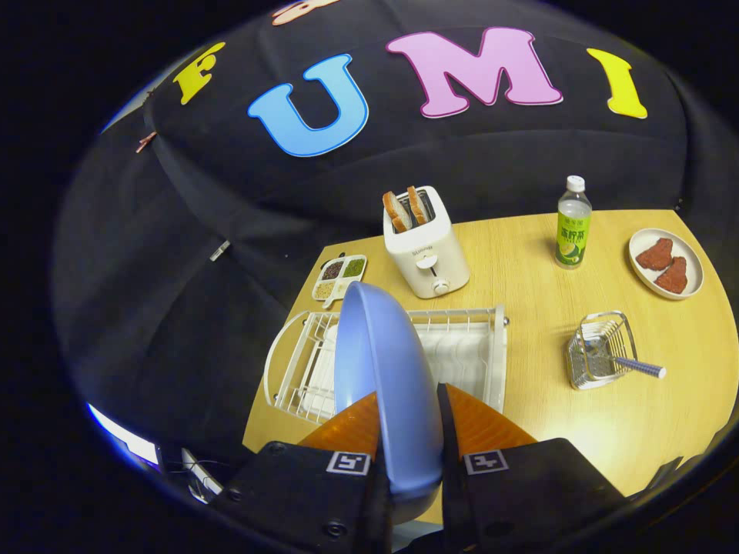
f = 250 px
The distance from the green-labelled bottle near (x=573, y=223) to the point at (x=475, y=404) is 388 mm.
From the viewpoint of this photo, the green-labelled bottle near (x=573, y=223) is 306 mm away.
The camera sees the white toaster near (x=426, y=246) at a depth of 400 mm.
